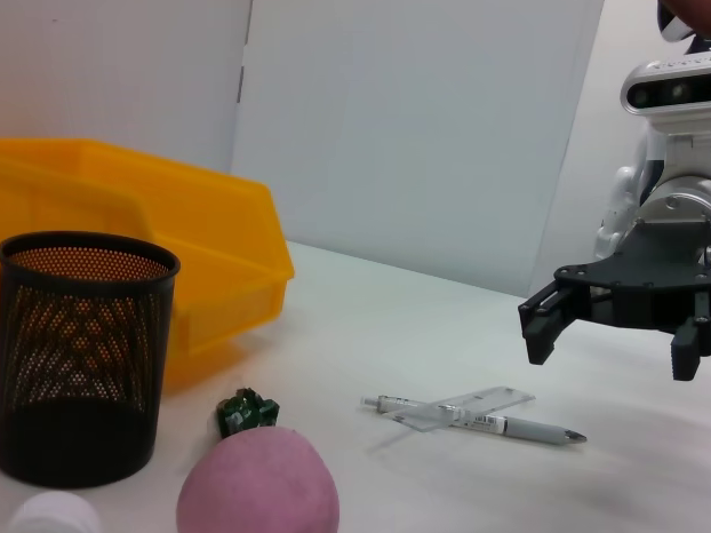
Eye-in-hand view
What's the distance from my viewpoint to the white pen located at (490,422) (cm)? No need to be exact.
46 centimeters.
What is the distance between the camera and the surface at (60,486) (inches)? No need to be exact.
13 inches.
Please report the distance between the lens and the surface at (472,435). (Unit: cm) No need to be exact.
46 centimeters.
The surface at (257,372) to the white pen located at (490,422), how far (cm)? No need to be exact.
16 centimeters.
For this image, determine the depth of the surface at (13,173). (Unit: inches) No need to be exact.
17 inches.
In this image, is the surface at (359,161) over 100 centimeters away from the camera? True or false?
False.
